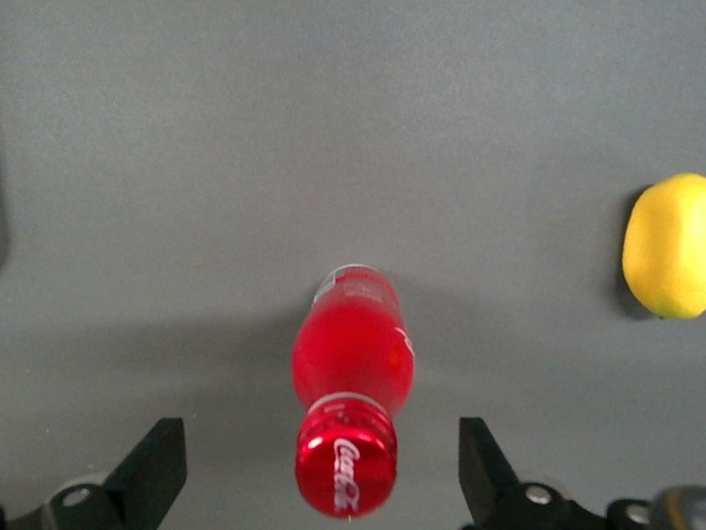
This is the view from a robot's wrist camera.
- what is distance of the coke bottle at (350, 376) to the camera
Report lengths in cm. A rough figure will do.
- It's about 16 cm away.
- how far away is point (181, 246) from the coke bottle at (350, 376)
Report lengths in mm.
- approx 179 mm
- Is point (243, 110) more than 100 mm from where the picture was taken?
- yes
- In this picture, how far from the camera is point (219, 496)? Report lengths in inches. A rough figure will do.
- I'd estimate 13 in.
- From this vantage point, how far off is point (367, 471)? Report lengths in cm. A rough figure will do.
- 12 cm.
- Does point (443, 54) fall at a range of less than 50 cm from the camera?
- yes
